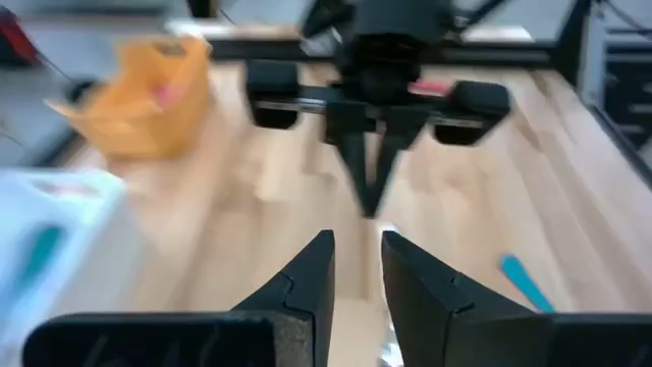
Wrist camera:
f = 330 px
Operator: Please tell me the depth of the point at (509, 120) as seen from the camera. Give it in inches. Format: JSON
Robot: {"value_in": 18.5}
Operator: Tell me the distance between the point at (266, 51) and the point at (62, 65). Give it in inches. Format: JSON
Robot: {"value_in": 105.0}
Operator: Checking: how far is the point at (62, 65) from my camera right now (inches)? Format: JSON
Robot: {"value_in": 94.9}
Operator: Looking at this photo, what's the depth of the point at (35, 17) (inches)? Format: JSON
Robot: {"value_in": 118.2}
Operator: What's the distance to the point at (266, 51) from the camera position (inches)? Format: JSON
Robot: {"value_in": 23.8}
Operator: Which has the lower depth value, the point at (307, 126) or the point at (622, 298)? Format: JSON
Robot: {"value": "point at (622, 298)"}
